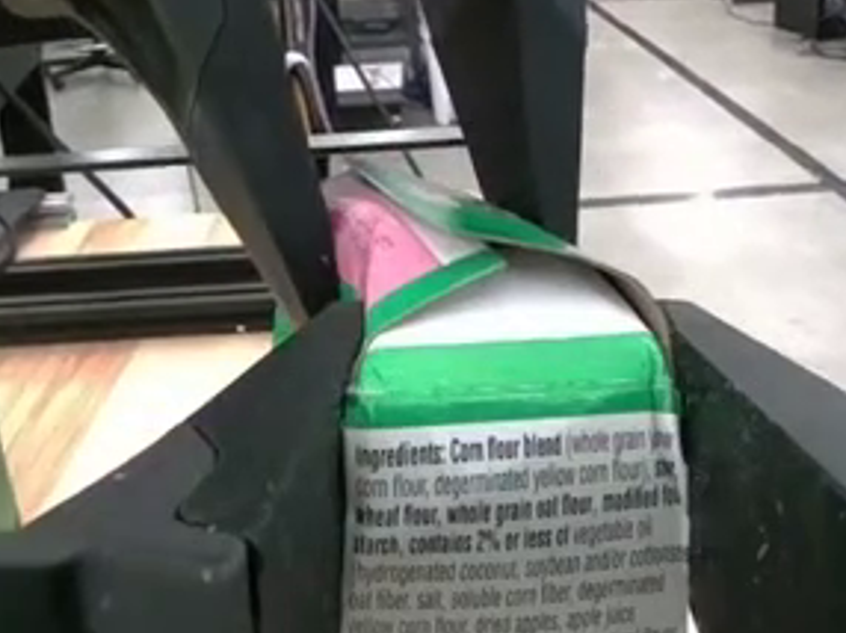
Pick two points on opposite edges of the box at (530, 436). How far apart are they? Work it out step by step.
True span ≈ 3.2 cm
Edge pixels: (348, 438), (680, 436)
Span in pixels = √((680 - 348)² + (438 - 436)²) = 332 px
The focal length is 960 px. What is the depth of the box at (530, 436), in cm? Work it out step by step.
Distance from the camera = focal length × true span / span in pixels = 960 × 3.2 / 332 = 9.3 cm
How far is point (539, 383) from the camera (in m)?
0.090
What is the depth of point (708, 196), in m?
2.762
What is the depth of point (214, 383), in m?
0.466
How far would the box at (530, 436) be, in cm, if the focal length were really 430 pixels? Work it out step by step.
Distance from the camera = focal length × true span / span in pixels = 430 × 3.2 / 332 = 4.1 cm
